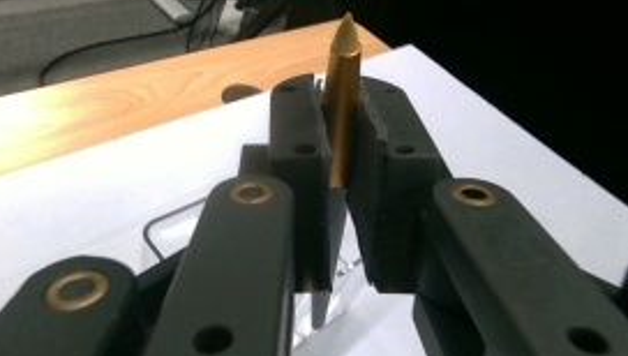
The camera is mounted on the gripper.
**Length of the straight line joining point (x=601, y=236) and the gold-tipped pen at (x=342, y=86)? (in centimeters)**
Roughly 45.3 cm.

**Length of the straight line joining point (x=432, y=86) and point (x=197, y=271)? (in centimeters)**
Roughly 53.8 cm.

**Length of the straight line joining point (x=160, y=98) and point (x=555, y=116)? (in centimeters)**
Roughly 103.1 cm.

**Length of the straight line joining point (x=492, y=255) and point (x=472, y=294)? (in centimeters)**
Roughly 0.6 cm.

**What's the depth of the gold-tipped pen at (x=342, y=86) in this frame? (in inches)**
Approximately 4.0 in.

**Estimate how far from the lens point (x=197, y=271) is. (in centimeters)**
6.1 cm.

